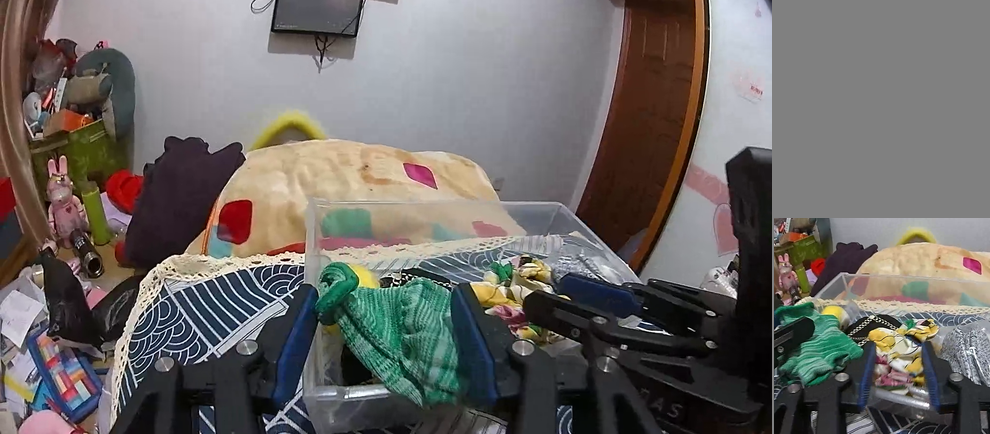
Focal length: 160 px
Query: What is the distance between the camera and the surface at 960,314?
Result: ~23.5 cm
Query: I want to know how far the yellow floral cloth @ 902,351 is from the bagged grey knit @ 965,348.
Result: ~5.0 cm
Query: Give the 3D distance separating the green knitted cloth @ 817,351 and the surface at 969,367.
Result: ~11.1 cm
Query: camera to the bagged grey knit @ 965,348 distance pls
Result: ~10.7 cm
